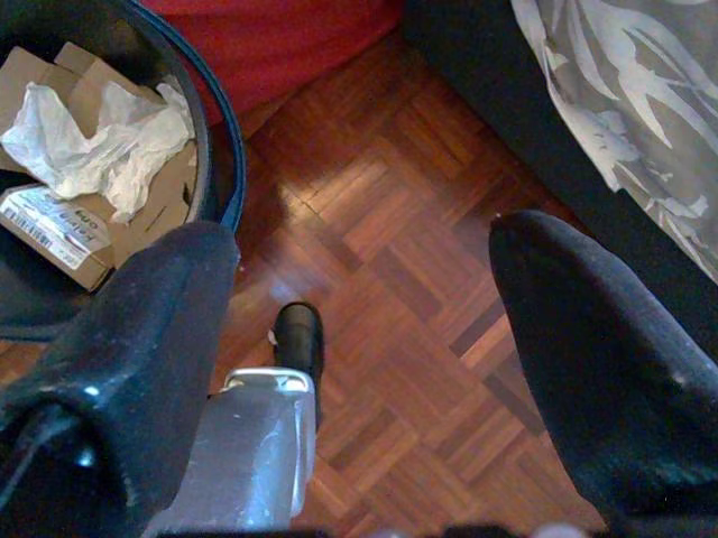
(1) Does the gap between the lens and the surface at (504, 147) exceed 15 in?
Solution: Yes
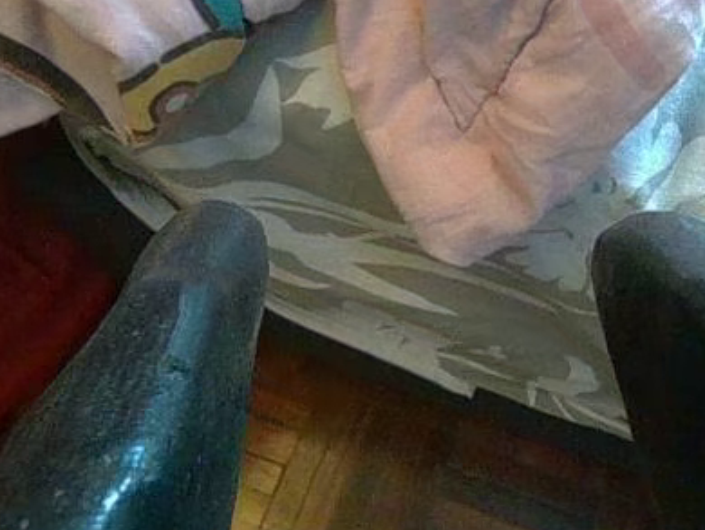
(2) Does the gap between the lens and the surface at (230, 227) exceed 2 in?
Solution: Yes
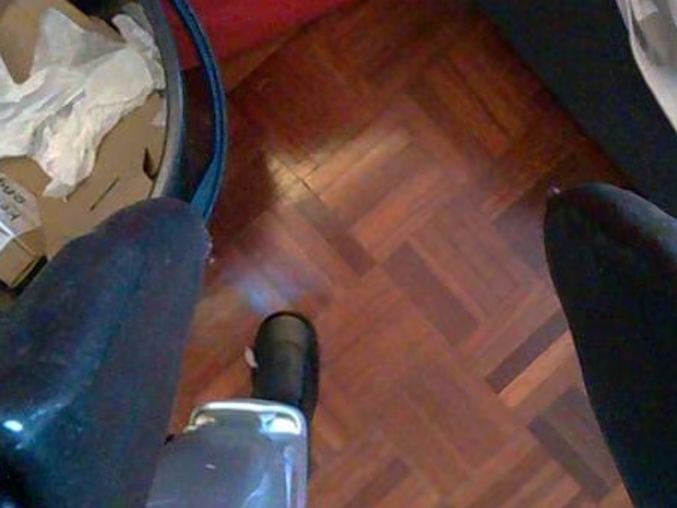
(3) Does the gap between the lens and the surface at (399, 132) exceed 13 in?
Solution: Yes
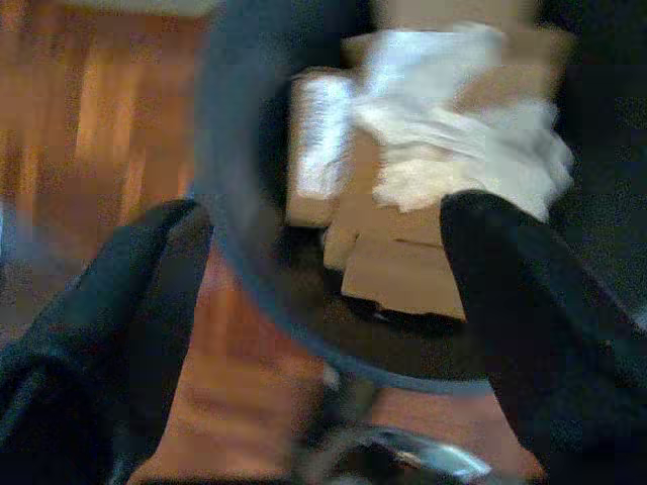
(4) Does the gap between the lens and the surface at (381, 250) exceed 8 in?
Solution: Yes
